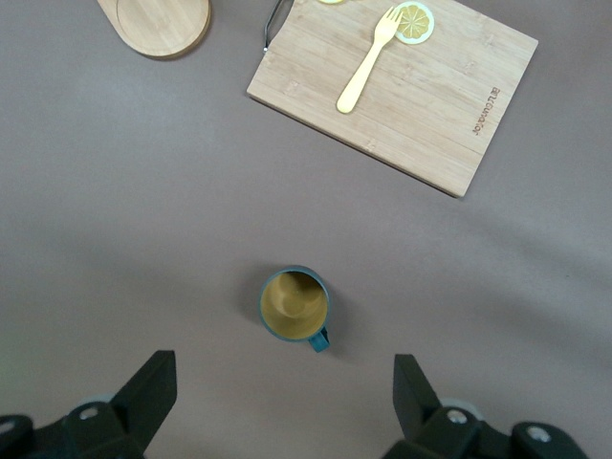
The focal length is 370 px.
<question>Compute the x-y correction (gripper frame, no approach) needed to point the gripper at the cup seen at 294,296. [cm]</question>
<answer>Move the gripper 1.1 centimeters left and 5.4 centimeters down.</answer>
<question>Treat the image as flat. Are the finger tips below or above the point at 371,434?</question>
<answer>In the image, the finger tips are above the point at 371,434.</answer>
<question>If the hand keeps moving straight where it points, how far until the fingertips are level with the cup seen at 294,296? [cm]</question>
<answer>The cup seen at 294,296: 34.0 centimeters.</answer>
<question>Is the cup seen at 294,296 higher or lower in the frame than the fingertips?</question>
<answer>The cup seen at 294,296 is higher in the frame.</answer>
